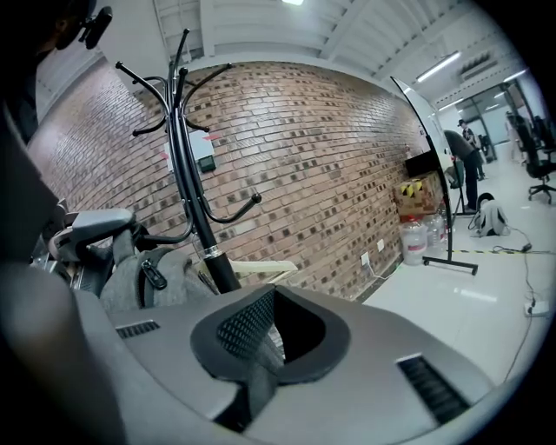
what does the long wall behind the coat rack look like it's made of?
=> brick
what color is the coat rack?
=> black
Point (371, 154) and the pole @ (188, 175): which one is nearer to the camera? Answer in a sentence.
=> Out of point (371, 154) and the pole @ (188, 175), closest to the camera is the pole @ (188, 175).
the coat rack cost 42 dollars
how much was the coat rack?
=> 42 dollars
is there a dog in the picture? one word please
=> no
